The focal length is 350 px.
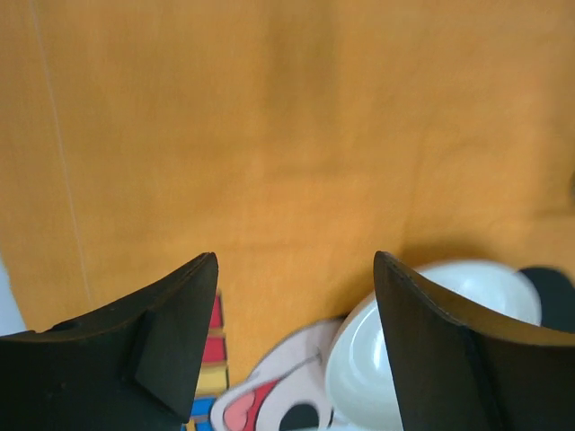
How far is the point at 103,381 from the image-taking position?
0.06 m

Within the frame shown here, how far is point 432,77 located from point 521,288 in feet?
0.62

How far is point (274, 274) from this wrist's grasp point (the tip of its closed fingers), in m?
0.12

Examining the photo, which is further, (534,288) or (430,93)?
(534,288)

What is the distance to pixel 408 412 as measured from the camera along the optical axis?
10.4 cm

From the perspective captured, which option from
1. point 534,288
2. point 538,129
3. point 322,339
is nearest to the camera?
point 538,129

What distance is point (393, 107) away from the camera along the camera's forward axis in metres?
0.23

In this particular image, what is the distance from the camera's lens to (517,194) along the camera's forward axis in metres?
0.28

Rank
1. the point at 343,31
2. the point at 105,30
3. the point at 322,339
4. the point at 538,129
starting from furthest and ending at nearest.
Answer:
the point at 322,339 → the point at 538,129 → the point at 343,31 → the point at 105,30

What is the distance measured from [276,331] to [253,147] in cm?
15.5

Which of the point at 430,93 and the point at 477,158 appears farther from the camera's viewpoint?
the point at 477,158

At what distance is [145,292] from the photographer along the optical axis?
0.10 meters

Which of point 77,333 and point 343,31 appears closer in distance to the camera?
point 77,333

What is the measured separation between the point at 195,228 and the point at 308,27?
0.477 feet

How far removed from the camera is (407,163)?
0.25 m

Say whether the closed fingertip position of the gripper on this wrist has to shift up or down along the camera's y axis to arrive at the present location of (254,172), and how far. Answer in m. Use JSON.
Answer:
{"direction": "up", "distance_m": 0.048}

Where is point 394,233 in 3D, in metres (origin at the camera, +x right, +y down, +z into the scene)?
(0.079, 0.013, 0.271)

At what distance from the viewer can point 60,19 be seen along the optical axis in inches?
7.08

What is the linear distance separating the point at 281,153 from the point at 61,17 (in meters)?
0.14

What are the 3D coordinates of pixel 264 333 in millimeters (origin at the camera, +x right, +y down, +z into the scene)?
(-23, 97, 290)

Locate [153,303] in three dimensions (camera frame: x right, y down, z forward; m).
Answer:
(-0.036, 0.023, 0.090)

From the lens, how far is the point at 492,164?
0.857ft

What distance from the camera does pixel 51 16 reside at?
0.586 feet

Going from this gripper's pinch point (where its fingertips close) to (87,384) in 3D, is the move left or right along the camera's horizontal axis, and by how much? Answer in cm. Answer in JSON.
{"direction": "left", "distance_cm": 3.6}

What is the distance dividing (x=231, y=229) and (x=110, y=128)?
0.10m

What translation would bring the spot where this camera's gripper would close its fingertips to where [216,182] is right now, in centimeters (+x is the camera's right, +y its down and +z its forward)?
(-5.1, -4.1, 8.1)

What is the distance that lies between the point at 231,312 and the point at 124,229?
10.1cm
